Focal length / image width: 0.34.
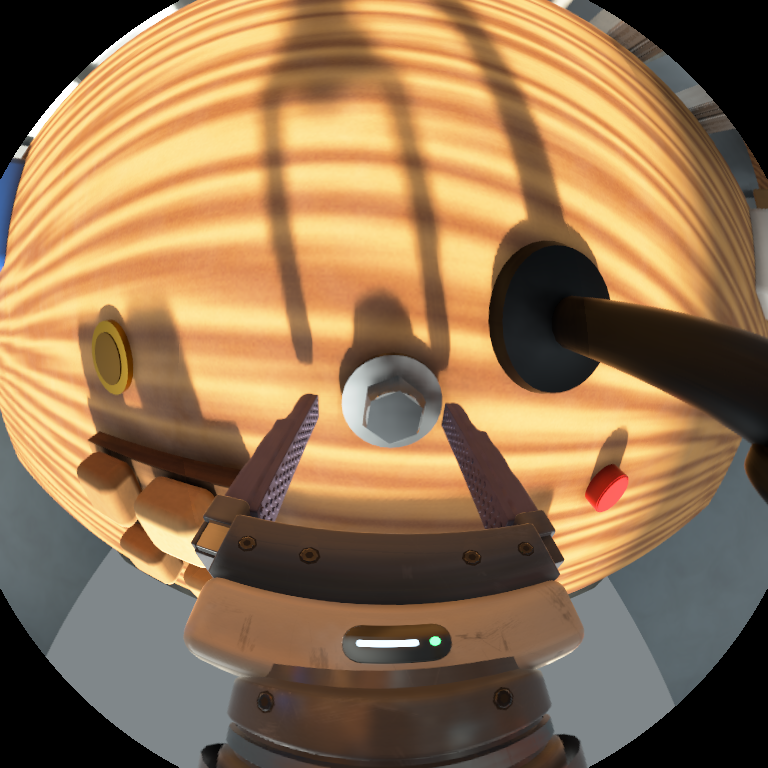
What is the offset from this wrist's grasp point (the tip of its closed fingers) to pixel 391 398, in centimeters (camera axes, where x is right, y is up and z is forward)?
(0.6, 0.9, -1.6)

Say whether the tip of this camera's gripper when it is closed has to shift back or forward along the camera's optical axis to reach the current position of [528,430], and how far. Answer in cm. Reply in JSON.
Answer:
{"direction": "forward", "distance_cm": 2.7}

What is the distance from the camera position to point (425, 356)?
0.172 m

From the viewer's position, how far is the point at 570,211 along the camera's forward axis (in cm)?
13.5

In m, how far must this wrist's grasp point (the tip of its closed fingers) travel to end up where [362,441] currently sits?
0.039

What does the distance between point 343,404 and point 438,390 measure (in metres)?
0.064

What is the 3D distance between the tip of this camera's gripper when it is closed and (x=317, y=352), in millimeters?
57

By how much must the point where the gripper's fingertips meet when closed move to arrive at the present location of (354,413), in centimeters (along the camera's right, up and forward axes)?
(-1.8, -0.3, 0.9)

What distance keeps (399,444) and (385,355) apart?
2.58 inches

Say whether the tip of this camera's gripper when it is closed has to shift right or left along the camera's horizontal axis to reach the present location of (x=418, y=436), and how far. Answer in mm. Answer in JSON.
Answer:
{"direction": "right", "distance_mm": 26}

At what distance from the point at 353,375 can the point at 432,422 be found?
0.064 metres

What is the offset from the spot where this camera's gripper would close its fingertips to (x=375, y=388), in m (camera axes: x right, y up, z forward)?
(-0.004, 0.014, -0.007)

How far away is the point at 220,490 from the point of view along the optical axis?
0.589 ft

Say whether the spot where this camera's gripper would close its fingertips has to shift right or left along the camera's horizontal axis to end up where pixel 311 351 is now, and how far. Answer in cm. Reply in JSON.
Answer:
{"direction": "left", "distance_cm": 4.7}

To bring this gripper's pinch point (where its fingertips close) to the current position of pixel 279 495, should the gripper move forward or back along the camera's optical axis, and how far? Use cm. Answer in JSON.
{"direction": "back", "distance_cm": 7.8}

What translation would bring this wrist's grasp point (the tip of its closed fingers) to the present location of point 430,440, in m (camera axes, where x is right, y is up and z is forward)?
(0.037, -0.026, 0.026)

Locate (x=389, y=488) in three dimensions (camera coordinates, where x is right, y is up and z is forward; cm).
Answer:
(0.5, -8.8, 20.9)

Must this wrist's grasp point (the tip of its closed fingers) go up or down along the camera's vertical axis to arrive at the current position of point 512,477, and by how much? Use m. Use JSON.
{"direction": "down", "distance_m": 0.021}

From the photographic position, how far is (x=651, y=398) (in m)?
0.191

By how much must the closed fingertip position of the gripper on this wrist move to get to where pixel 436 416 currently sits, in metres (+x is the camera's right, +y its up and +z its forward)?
(0.038, -0.005, 0.011)
